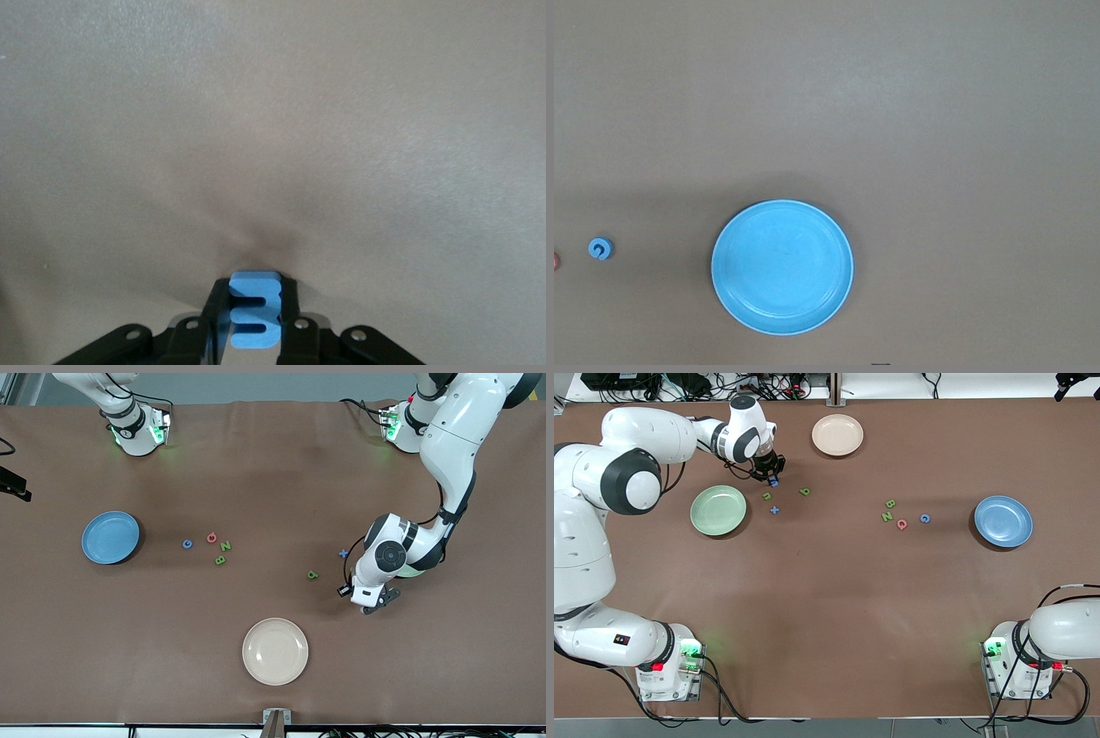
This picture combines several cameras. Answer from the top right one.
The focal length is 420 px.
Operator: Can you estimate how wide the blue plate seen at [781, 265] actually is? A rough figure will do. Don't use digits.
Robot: twenty centimetres
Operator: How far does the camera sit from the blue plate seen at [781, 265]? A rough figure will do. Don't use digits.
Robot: sixty centimetres
